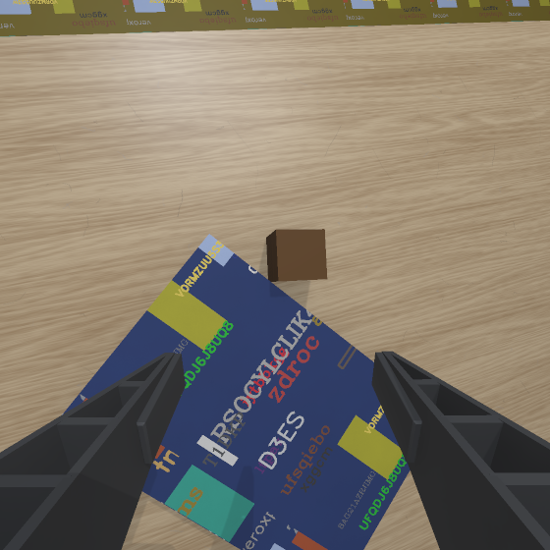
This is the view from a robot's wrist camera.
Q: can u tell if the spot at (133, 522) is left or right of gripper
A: left
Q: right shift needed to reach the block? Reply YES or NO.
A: YES.
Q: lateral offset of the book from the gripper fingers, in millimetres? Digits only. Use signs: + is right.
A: -11
